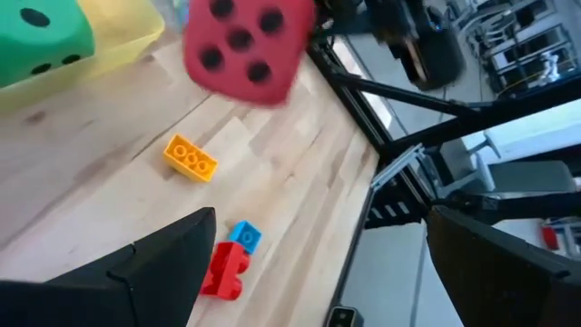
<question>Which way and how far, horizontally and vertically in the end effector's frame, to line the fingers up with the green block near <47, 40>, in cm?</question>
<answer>Go 20.3cm left and 7.0cm up.</answer>
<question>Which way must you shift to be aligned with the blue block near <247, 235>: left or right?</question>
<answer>Should be left.</answer>
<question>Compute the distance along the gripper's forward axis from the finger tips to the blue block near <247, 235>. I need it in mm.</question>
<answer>232mm ahead.</answer>
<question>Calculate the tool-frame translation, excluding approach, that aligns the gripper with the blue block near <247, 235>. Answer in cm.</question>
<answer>It's 7.0cm left and 16.0cm down.</answer>
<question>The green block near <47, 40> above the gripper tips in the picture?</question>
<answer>Yes.</answer>
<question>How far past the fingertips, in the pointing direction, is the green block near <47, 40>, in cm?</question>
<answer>Looks like 15.1cm.</answer>
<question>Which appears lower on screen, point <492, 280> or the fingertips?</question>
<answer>In the 2D image, point <492, 280> appears lower than the fingertips.</answer>
